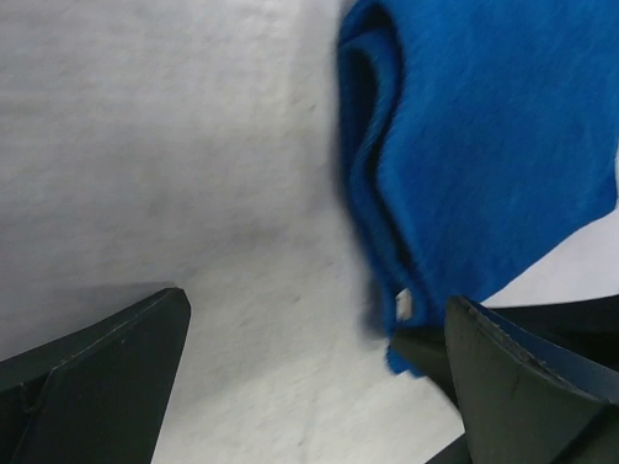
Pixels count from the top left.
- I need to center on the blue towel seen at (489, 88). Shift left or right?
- Relative to the gripper, the blue towel seen at (489, 88) is on the right.
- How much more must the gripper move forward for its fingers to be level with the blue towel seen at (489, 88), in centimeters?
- The axial distance from the jaws to the blue towel seen at (489, 88) is 9.5 cm.
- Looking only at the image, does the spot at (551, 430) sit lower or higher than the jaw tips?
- The spot at (551, 430) is lower in the image.
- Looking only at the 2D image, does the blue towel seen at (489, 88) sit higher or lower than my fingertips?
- In the 2D image, the blue towel seen at (489, 88) appears higher than the fingertips.
